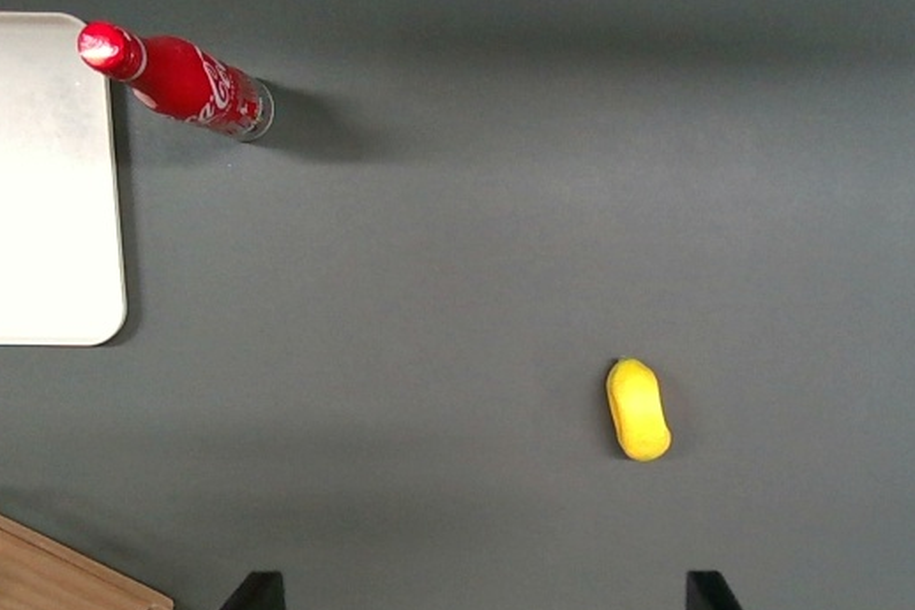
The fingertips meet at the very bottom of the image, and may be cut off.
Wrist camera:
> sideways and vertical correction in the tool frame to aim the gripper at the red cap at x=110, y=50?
It's 22.0cm to the left and 19.0cm up.
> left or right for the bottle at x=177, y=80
The bottle at x=177, y=80? left.
